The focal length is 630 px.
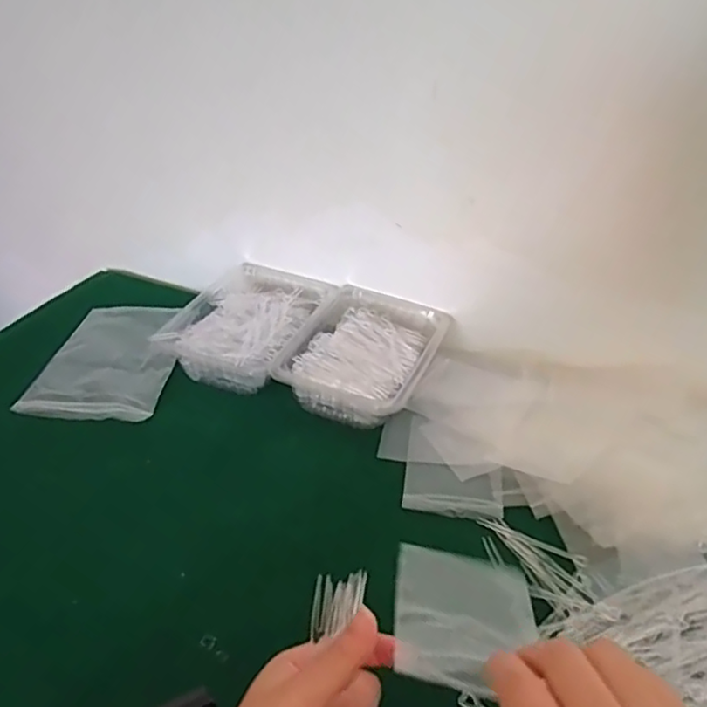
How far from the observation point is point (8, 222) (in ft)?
3.018

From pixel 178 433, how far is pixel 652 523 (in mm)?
401

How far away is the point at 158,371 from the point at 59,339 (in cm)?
12.9

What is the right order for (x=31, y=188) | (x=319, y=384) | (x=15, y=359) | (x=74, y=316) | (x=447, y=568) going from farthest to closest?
(x=31, y=188)
(x=74, y=316)
(x=15, y=359)
(x=319, y=384)
(x=447, y=568)

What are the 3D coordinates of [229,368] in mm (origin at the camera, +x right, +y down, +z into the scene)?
(-116, 14, 594)

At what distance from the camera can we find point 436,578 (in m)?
0.401

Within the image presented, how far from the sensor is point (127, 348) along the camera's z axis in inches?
26.58

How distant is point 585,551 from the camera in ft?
1.579

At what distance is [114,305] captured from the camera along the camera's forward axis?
73.9 cm

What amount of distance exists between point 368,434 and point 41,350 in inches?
13.90

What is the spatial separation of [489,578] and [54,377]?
1.489 ft

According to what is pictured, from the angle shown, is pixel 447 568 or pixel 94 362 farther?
pixel 94 362

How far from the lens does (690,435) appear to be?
50.7 cm

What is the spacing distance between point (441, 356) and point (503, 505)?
0.628ft

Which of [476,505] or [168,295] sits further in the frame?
[168,295]

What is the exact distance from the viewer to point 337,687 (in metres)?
0.301

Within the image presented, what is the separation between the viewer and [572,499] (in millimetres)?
505

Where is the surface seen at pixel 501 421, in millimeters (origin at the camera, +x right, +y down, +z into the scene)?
(136, 62, 584)

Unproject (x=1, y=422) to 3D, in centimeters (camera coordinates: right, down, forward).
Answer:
(-31.6, 6.2, 56.9)

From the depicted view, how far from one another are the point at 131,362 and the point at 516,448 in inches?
15.59

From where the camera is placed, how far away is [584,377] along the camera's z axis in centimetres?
59.9

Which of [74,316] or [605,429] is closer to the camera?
[605,429]

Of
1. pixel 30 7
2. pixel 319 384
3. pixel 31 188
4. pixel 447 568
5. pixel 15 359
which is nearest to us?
pixel 447 568
